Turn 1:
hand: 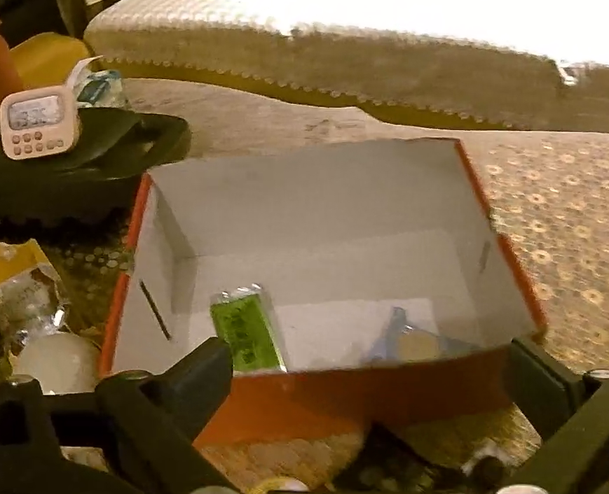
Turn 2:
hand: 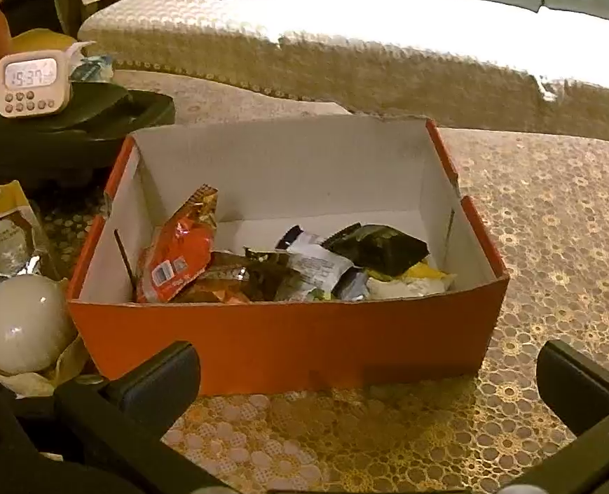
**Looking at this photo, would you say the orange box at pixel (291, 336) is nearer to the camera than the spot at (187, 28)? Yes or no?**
Yes

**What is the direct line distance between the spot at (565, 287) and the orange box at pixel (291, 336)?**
277 mm

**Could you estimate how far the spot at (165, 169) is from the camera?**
480 mm

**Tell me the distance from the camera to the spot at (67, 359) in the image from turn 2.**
346 mm

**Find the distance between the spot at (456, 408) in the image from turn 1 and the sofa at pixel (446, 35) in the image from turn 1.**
923 mm

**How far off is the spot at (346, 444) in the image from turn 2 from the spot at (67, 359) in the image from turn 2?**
205 mm

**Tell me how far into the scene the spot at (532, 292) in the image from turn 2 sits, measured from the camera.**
440 mm

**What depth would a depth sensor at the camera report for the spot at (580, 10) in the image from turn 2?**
1353 mm

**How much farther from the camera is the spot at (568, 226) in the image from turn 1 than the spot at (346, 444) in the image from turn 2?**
158 mm

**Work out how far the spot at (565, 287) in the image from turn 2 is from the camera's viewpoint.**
442 mm

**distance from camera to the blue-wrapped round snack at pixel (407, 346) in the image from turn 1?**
401 mm

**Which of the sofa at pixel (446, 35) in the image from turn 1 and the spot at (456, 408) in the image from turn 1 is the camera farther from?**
The sofa at pixel (446, 35) in the image from turn 1

